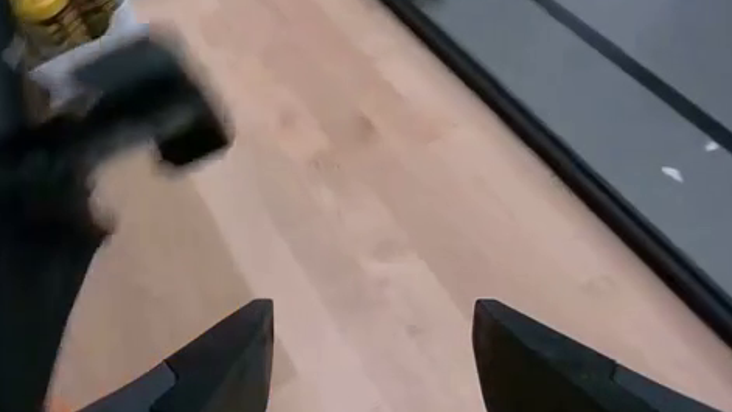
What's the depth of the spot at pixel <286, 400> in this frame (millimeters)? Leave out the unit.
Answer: 377
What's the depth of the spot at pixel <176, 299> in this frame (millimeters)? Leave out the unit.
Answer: 420
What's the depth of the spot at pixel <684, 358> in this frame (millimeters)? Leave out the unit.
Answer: 401
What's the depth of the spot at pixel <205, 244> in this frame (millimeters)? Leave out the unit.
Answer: 448
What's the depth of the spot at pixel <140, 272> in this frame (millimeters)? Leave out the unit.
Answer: 433
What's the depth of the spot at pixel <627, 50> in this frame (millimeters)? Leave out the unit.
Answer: 1812
